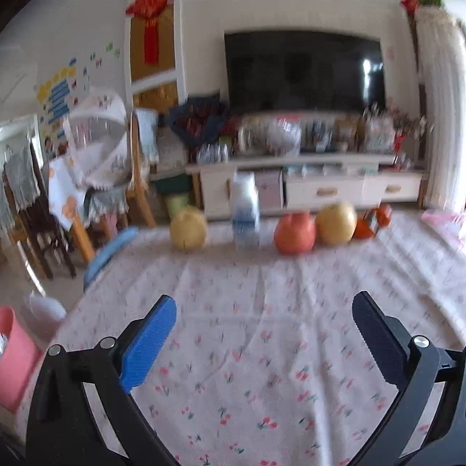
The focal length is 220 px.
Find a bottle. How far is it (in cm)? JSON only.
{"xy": [244, 199], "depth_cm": 36.4}
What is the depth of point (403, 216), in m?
0.469
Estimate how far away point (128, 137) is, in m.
1.054
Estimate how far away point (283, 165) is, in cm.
139.5
